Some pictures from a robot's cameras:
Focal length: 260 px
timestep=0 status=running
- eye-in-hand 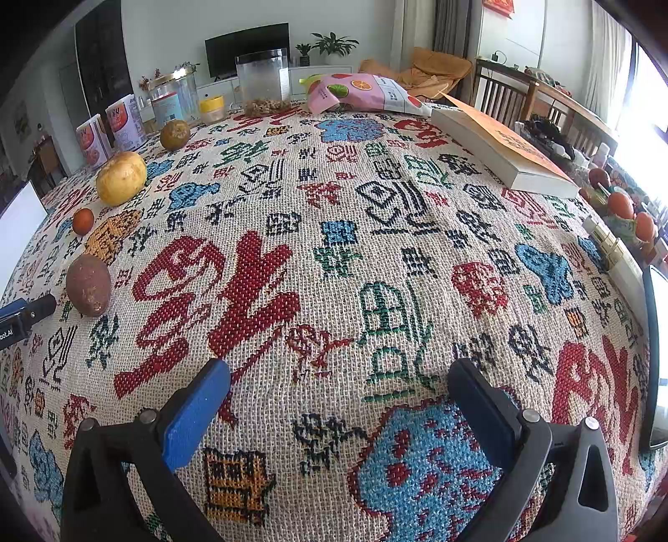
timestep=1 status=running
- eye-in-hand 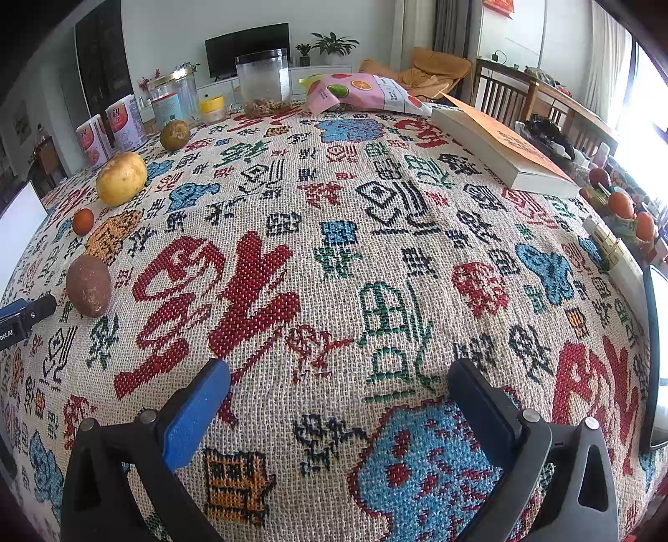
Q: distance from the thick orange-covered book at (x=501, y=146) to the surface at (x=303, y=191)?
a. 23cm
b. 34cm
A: a.
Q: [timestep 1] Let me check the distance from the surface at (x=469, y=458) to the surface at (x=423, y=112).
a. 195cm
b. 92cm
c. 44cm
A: c.
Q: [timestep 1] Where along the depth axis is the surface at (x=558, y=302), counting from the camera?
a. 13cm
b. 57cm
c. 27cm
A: a.
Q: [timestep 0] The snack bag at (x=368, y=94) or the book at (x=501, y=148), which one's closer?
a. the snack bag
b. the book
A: b.
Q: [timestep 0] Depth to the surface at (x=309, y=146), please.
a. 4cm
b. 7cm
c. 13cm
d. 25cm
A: d.
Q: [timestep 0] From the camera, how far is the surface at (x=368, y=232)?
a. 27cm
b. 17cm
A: b.
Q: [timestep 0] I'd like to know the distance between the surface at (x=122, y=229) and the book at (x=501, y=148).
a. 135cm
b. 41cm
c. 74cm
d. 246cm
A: b.
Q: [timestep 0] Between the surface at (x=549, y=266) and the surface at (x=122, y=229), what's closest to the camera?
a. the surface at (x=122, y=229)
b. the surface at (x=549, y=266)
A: b.
